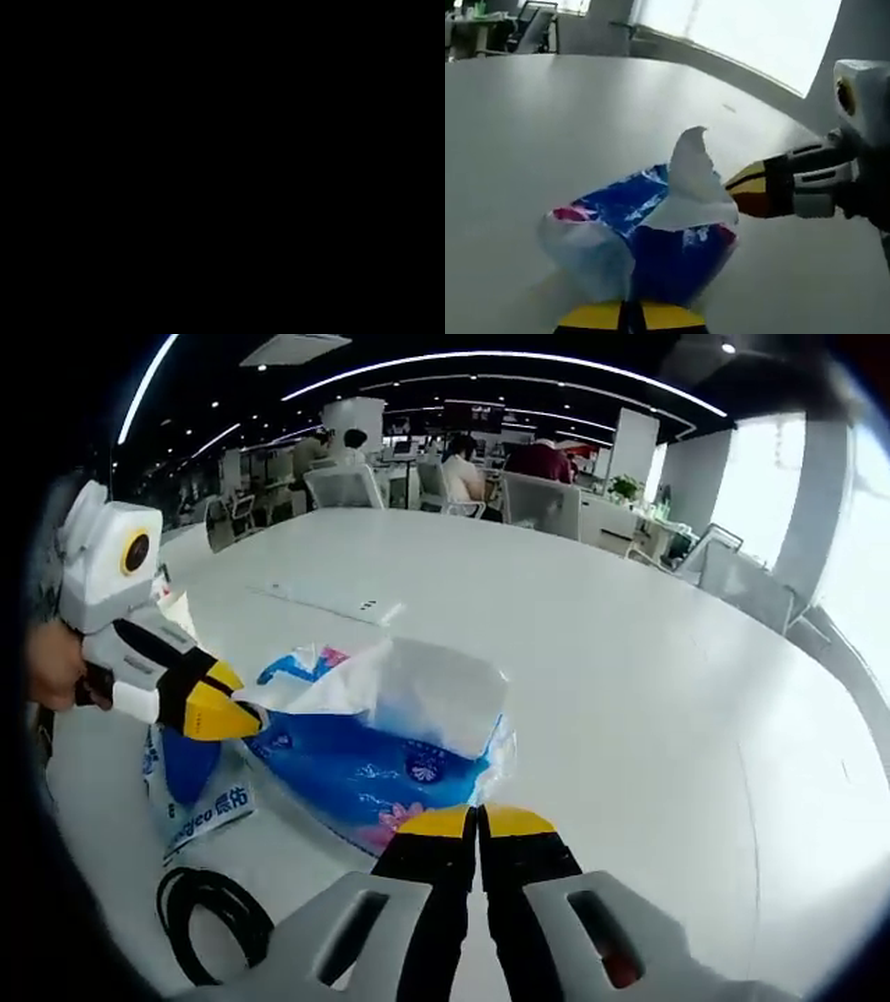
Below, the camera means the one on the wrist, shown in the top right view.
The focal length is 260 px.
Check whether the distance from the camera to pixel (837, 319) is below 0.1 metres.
No
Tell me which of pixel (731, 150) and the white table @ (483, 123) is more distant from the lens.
Pixel (731, 150)
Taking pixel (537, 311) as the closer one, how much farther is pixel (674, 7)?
Approximately 1.987 metres
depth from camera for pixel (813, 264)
Approximately 0.267 metres
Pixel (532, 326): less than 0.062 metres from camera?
No
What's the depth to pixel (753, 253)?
Approximately 0.255 metres
